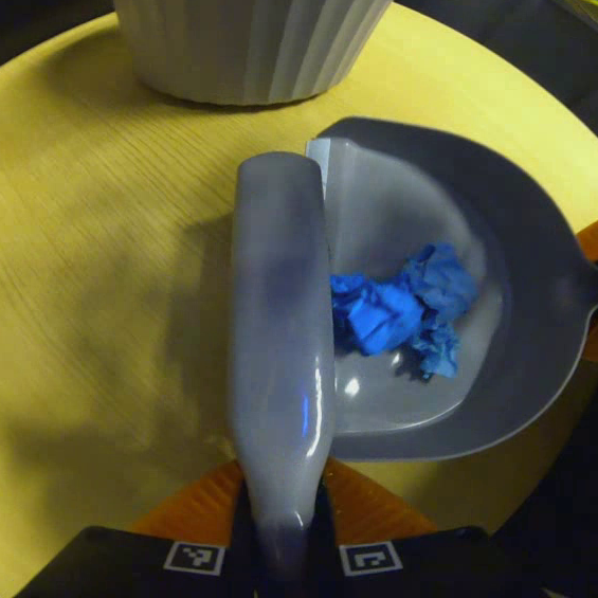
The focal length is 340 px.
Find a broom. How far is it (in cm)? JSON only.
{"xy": [282, 323], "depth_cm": 11.9}
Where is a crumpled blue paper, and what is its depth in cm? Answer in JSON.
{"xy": [400, 311], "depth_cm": 16.3}
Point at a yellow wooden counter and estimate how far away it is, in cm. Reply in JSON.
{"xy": [30, 323], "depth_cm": 16.0}
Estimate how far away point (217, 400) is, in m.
0.173
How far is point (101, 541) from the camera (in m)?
0.060
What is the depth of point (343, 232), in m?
0.189
